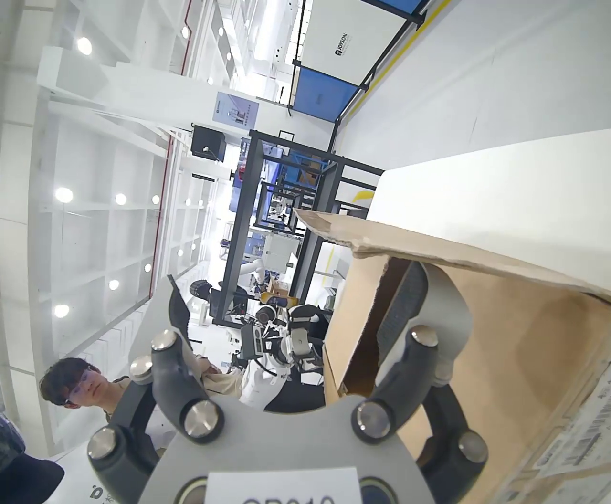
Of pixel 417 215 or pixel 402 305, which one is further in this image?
pixel 417 215

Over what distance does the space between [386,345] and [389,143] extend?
257.5cm

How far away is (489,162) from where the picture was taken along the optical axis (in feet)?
1.095

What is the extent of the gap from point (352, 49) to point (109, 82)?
353.2cm

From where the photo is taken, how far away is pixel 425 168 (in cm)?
50.7

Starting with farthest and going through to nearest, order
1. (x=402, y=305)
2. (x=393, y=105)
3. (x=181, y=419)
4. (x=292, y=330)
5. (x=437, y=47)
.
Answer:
(x=393, y=105) > (x=437, y=47) > (x=292, y=330) > (x=402, y=305) > (x=181, y=419)

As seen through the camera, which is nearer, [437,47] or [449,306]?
[449,306]

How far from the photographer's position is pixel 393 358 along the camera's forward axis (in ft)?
0.253

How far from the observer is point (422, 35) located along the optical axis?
2.017 meters

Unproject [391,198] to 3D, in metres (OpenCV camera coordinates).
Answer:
(0.275, -0.158, 0.648)

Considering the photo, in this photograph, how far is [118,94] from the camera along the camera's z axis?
3.306 metres

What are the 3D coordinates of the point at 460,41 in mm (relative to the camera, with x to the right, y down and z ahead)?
(1159, -1493, 1416)

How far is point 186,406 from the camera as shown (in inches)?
2.50

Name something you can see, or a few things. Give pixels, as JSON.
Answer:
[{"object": "box", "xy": [516, 344]}]

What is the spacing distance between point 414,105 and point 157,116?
369.1 centimetres

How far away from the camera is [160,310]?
9.3 cm

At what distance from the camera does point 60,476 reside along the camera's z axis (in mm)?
384

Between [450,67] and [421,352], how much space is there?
2252 millimetres
